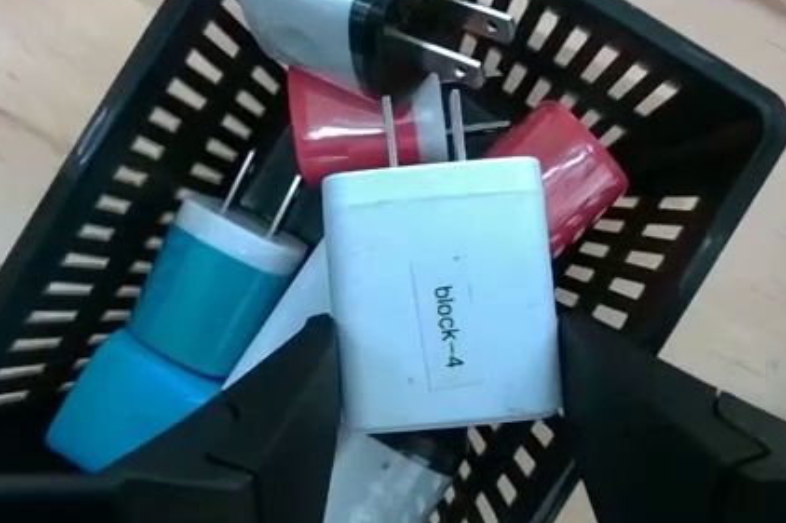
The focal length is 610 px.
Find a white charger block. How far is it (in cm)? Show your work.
Pixel: (434, 226)
Endpoints: (430, 164), (454, 425)
Span in pixels = sqrt((454 - 430)**2 + (425 - 164)**2) = 262 px
Real span ~ 4.6 cm
Depth = focal length * real span / span in pixels = 610 * 4.6 / 262 = 10.7 cm
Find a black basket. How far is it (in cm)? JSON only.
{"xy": [695, 147], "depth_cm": 12.7}
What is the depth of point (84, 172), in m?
0.115
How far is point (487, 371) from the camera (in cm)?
10.4
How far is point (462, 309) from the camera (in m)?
0.106
